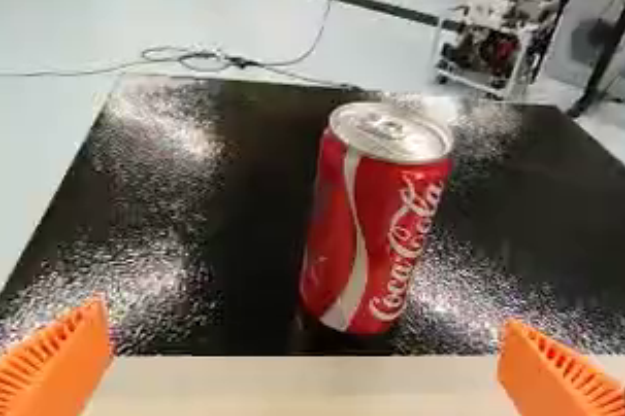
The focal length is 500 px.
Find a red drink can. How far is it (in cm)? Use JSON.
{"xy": [374, 225], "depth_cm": 21.1}
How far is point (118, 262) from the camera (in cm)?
29.1
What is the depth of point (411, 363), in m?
0.25
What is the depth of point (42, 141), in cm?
180.3
